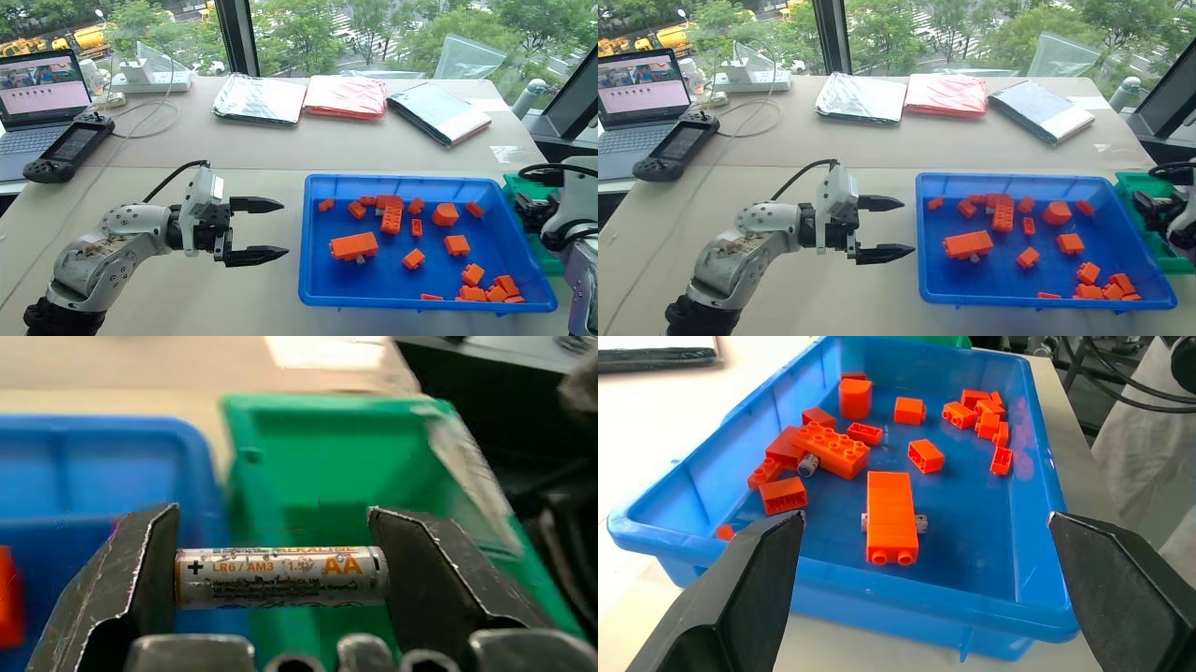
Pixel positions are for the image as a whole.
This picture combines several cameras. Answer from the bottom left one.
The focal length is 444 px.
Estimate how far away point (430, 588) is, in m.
0.07
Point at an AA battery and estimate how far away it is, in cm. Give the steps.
Position in the image: (280, 577)
Opposite edges: (176, 579), (388, 575)
Apparent span = √((388 - 176)² + (579 - 575)²) = 212 px
True span ≈ 4.6 cm
Depth = focal length × true span / apparent span = 444 × 4.6 / 212 = 9.6 cm
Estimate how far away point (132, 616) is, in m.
0.06
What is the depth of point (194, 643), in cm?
6.1
